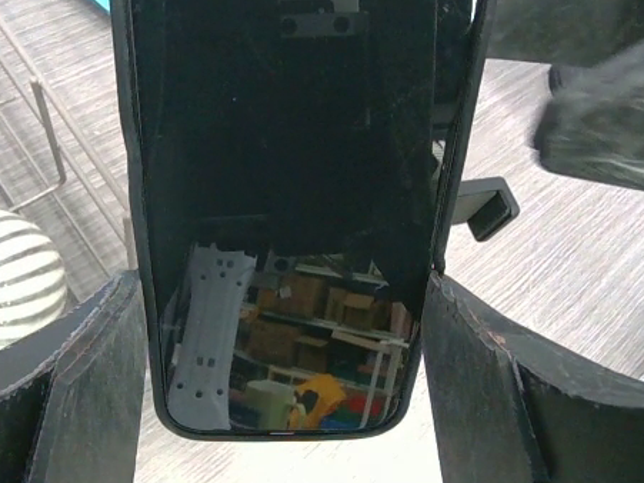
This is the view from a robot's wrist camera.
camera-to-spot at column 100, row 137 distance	17.6 inches
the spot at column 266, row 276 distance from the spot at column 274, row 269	0.1 inches
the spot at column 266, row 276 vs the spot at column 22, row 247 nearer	the spot at column 266, row 276
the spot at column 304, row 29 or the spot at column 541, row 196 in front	the spot at column 304, row 29
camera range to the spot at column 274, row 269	5.4 inches
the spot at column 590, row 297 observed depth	20.8 inches
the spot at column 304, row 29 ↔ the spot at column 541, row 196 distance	19.6 inches
